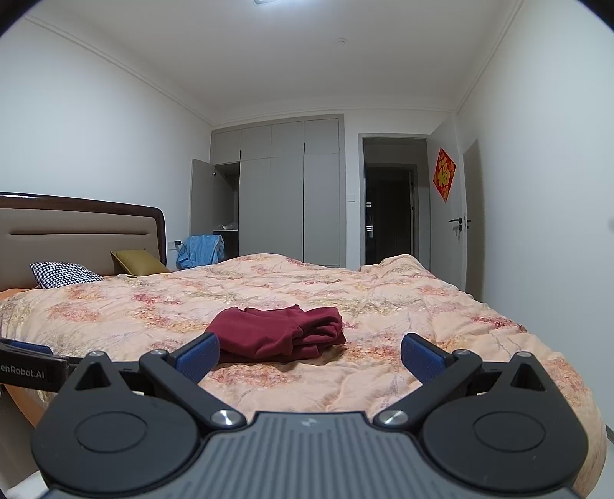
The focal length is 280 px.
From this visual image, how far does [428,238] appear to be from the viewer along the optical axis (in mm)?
4106

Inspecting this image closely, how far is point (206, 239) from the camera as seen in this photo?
9.886ft

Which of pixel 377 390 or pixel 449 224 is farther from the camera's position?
pixel 449 224

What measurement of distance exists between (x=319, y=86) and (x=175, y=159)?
1.845 m

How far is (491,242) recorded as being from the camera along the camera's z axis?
2.257 meters

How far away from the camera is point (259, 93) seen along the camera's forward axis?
296.5cm

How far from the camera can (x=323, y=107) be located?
3.109 meters

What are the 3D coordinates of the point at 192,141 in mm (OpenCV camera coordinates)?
(-1439, -1525, 3042)

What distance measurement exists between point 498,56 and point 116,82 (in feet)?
10.771

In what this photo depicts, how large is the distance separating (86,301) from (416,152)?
14.276ft

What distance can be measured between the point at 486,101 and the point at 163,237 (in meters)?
3.303

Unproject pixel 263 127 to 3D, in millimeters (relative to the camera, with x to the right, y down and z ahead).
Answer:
(-595, -1756, 3295)

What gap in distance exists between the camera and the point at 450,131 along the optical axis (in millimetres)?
2250

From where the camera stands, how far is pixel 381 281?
4.020 ft

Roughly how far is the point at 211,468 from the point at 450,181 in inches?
112.62

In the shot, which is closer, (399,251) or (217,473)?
(217,473)

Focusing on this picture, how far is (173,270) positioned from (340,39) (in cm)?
287.4

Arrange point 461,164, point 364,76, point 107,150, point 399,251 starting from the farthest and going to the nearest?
point 399,251 → point 364,76 → point 461,164 → point 107,150

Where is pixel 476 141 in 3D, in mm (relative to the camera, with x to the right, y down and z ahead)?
(1710, -1275, 2349)

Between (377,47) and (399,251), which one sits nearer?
(377,47)

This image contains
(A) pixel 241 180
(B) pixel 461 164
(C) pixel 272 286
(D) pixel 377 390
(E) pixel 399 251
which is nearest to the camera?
(D) pixel 377 390

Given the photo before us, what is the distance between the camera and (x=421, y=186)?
162.18 inches

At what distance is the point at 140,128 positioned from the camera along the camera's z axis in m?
2.156
